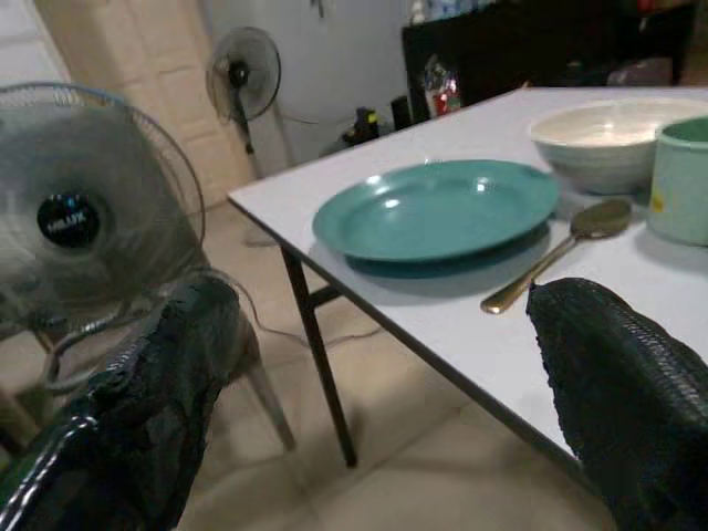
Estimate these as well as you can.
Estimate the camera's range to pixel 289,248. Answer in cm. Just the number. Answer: 50.2
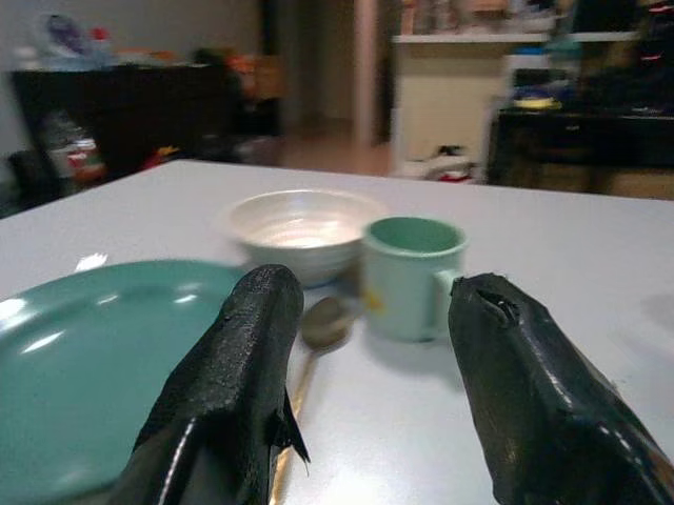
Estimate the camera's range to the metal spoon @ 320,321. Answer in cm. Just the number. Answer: 35.0
